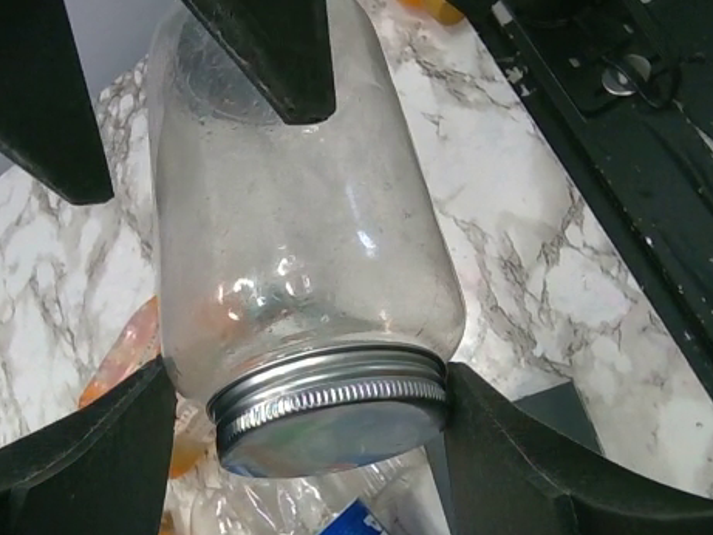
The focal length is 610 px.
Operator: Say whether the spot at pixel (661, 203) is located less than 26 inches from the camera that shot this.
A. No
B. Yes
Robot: B.
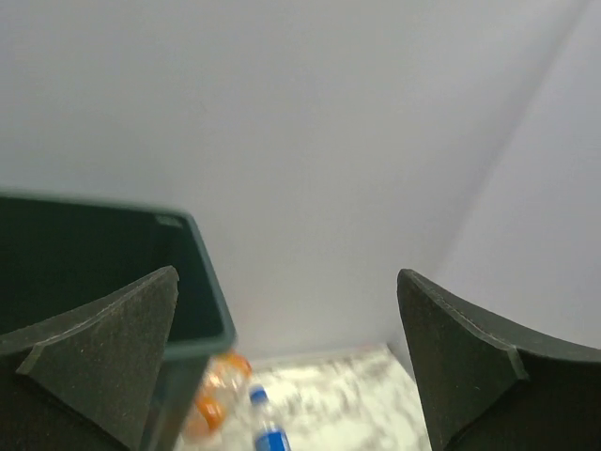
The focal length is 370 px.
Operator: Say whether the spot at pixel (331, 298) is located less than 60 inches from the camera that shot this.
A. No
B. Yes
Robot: B.
